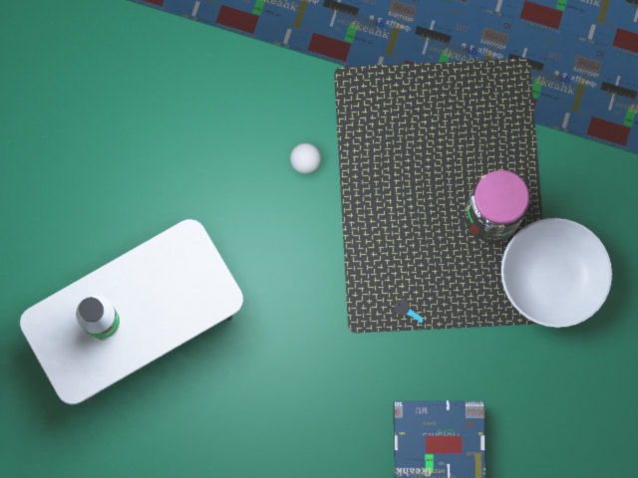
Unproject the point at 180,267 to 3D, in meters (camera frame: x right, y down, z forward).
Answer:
(-0.182, 0.037, 2.090)

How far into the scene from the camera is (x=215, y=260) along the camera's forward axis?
2.09 m

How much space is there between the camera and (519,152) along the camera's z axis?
222.2 cm

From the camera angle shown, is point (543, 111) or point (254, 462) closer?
point (254, 462)

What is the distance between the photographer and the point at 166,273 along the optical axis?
2.09 metres

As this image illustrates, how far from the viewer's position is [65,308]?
6.817 feet

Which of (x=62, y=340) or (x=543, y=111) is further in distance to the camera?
(x=543, y=111)

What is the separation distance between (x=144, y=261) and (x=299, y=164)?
259 millimetres

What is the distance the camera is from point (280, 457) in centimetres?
213.7

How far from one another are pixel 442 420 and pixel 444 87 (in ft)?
1.56

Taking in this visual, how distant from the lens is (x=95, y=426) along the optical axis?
2.14m

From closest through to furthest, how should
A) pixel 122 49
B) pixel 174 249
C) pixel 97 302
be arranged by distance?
pixel 97 302
pixel 174 249
pixel 122 49

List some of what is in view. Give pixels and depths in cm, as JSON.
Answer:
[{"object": "jar", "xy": [496, 206], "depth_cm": 207.4}, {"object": "key", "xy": [406, 310], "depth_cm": 217.3}]

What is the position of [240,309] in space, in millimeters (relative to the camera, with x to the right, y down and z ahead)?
(-107, 96, 2177)

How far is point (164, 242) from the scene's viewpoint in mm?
2096

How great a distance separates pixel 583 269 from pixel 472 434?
28.0 cm

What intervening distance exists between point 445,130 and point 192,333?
466 millimetres

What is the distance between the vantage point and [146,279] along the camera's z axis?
6.845ft
